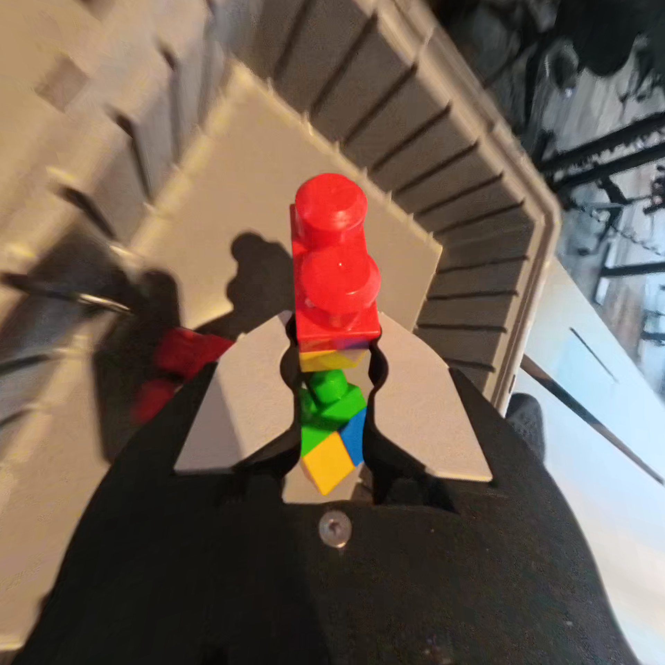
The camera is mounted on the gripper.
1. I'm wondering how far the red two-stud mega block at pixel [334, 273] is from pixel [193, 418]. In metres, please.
0.057
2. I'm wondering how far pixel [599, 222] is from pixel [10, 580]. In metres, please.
3.219
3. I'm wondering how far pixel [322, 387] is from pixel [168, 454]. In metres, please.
0.143
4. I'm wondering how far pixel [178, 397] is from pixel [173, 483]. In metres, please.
0.026
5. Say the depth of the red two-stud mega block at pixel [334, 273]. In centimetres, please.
8.8
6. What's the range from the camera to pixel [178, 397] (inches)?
3.1
